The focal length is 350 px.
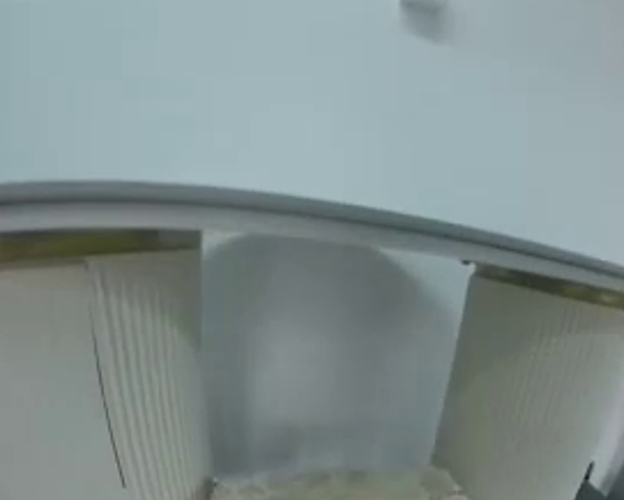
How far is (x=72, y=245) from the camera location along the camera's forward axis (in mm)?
267

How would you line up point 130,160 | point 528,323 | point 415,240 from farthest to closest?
1. point 130,160
2. point 528,323
3. point 415,240

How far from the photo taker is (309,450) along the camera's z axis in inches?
30.32

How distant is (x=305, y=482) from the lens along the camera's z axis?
372 millimetres

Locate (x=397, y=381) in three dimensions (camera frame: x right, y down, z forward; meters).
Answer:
(0.204, 0.313, 0.780)

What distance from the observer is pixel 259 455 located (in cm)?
76.4

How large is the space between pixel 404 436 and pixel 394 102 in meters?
0.802

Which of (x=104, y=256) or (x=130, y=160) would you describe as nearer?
(x=104, y=256)

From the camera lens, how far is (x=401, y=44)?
74.9 cm

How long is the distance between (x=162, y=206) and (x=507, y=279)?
1.308 feet

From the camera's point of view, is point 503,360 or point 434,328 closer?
point 503,360

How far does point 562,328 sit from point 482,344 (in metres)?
0.117

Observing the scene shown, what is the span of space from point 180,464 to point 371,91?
0.759 meters

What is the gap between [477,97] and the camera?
0.760 metres

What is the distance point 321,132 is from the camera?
0.748 m

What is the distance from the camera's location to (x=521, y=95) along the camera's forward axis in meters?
0.764

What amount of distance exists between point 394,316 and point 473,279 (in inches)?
12.44

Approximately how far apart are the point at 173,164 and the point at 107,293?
1.644 feet

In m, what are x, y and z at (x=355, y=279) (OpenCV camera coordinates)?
(0.096, 0.064, 0.776)

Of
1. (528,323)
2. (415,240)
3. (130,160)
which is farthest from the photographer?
(130,160)

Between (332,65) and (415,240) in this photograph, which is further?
(332,65)

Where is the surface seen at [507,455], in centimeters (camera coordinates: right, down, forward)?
(27.5, 27.8, 37.7)

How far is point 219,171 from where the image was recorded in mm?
741
